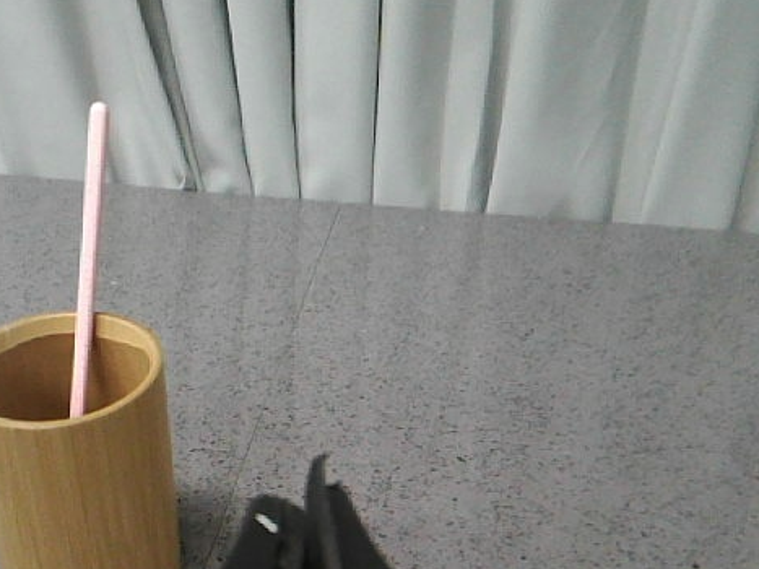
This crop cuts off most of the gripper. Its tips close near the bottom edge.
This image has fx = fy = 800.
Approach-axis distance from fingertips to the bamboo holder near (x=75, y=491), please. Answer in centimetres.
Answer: Looks like 16.5 centimetres.
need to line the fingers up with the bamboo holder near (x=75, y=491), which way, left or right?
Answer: The bamboo holder near (x=75, y=491)? left.
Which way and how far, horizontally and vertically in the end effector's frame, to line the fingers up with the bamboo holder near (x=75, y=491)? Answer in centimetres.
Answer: It's 8.4 centimetres to the left and 9.1 centimetres down.
